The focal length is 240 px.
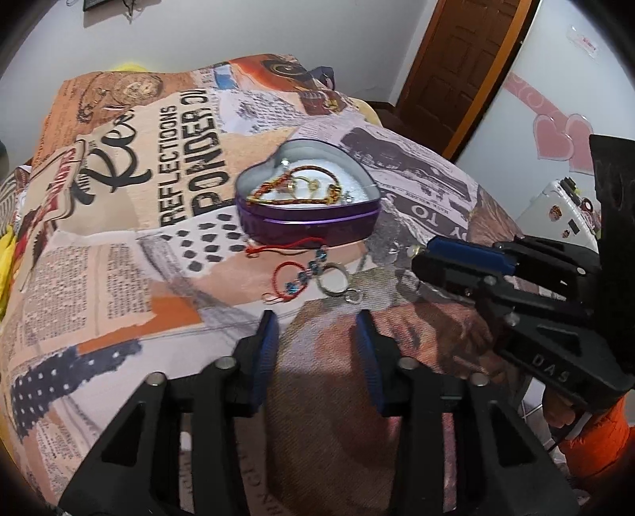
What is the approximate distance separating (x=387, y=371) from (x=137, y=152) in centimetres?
29.9

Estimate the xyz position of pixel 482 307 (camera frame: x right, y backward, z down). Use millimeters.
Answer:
(76, -92, 24)

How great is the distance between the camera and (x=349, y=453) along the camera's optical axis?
86 millimetres

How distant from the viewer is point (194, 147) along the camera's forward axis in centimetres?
22.1

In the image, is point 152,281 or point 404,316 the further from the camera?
point 404,316

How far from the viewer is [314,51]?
1168 mm

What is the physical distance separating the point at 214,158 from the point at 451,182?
269 millimetres

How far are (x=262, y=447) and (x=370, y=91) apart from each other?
2.24 metres

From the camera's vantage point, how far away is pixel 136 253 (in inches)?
5.17

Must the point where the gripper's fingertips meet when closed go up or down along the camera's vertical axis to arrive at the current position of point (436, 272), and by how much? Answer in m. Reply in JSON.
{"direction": "up", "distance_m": 0.026}

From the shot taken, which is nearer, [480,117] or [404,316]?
[404,316]

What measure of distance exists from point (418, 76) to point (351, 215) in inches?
83.98

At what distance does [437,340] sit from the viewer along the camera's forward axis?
138 mm

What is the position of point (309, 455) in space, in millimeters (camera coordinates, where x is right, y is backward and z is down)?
(-4, -82, 89)

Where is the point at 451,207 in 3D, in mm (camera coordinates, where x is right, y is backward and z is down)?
(132, -213, -48)

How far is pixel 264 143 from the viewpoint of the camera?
243 millimetres

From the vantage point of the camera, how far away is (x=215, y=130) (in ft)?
0.77

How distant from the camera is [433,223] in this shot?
0.641 feet

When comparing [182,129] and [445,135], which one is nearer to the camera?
[182,129]

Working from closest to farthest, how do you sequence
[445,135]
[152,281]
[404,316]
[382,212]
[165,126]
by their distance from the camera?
[152,281]
[404,316]
[382,212]
[165,126]
[445,135]

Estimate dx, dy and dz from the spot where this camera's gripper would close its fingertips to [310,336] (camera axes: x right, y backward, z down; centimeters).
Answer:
(-0.4, -0.2, 1.1)

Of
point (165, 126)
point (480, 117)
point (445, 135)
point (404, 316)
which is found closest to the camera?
point (404, 316)

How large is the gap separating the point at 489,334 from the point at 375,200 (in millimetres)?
129

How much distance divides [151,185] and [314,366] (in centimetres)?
20.7

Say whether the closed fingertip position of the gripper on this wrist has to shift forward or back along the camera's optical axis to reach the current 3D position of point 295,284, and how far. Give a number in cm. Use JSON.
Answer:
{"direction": "forward", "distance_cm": 2.0}

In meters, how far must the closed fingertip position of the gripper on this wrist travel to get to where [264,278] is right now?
0.04

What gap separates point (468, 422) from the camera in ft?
0.17
